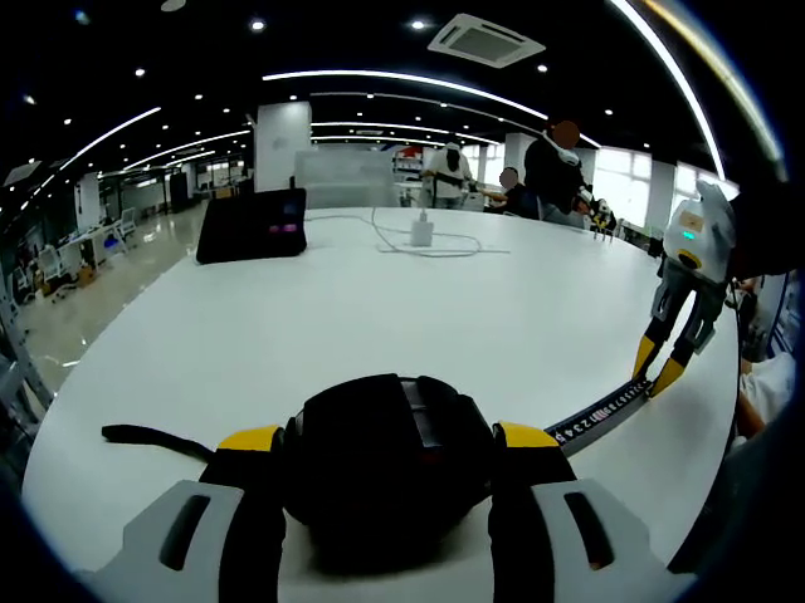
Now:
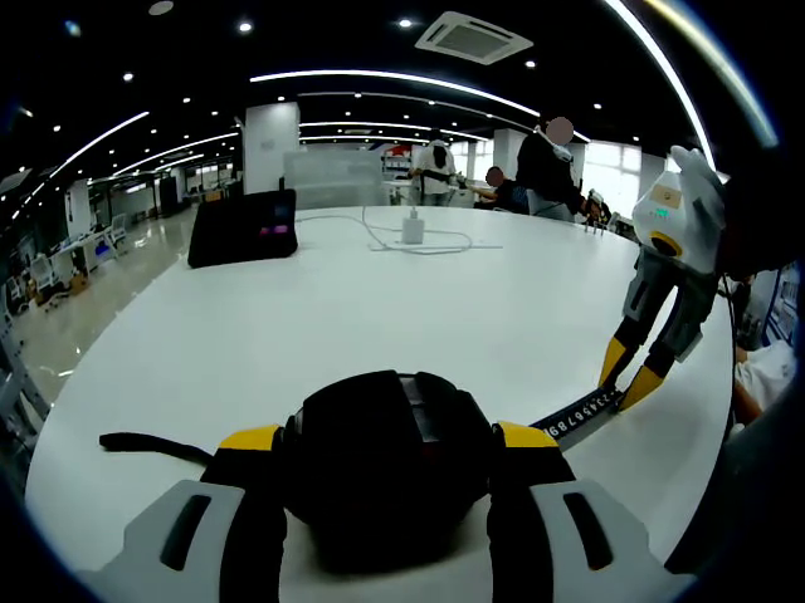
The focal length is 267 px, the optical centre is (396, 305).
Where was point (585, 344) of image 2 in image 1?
[592, 352]
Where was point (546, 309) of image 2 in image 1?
[554, 315]
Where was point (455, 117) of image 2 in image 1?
[468, 120]
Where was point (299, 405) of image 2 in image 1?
[301, 406]
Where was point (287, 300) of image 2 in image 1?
[295, 299]
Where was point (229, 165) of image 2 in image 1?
[240, 162]
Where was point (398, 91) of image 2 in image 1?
[410, 92]
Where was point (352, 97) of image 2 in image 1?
[365, 98]
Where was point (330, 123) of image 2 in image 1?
[342, 123]
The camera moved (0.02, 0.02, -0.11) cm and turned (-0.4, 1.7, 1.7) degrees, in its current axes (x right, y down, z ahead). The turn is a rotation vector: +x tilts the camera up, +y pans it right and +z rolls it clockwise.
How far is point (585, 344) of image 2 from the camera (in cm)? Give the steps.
Match in image 1: (592, 352)
Lens distortion: too large to triangulate
Depth ≈ 25.3 cm
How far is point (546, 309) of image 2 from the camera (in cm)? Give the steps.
Match in image 1: (554, 315)
Lens distortion: too large to triangulate
Depth ≈ 32.6 cm
